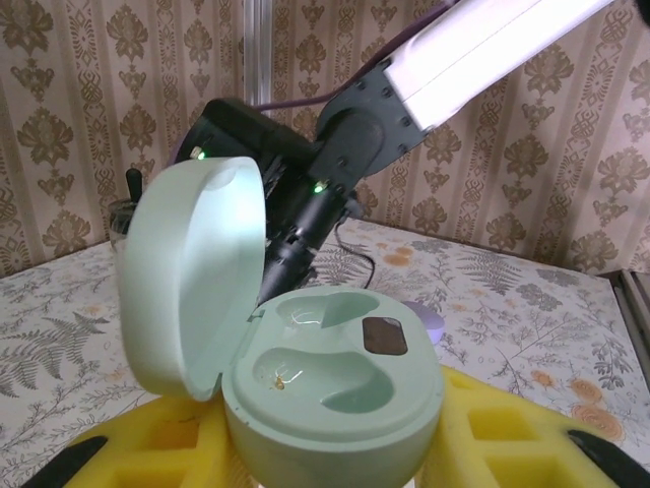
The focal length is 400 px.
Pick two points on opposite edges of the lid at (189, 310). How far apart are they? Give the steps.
True size ≈ 3.7 cm
Opposite edges: (189, 161), (189, 395)
Size in the image = 395 - 161 = 234 px
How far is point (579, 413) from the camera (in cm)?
35.2
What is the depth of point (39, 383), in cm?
33.6
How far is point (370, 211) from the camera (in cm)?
82.6
